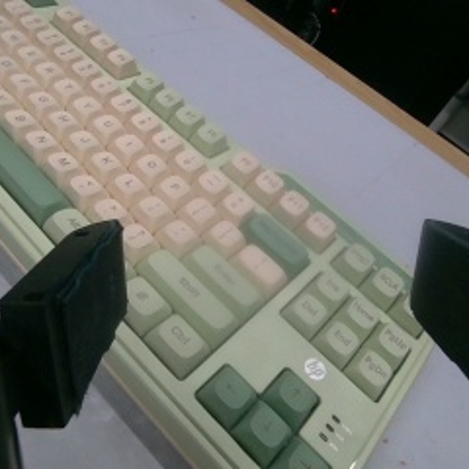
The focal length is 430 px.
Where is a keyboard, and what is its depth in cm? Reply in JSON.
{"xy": [266, 356], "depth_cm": 18.4}
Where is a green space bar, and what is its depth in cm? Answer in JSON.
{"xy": [34, 190], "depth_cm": 19.6}
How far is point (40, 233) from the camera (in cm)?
19.0
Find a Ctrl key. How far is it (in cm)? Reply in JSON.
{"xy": [174, 341], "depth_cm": 17.0}
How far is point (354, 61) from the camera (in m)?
1.721
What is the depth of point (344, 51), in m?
1.738
